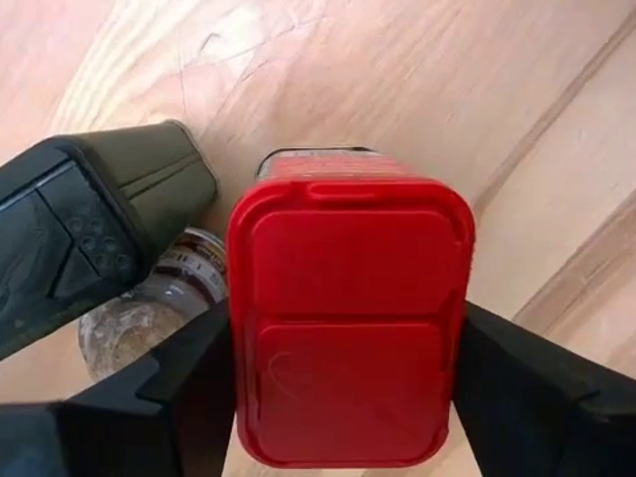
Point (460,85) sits 151 millimetres from the camera.
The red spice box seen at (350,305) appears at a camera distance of 81 millimetres.
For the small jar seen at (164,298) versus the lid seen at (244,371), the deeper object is the small jar.
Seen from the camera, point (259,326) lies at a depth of 82 millimetres.
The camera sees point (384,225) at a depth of 77 millimetres.
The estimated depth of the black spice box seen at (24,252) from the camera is 75 millimetres.
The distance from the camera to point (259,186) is 76 millimetres.
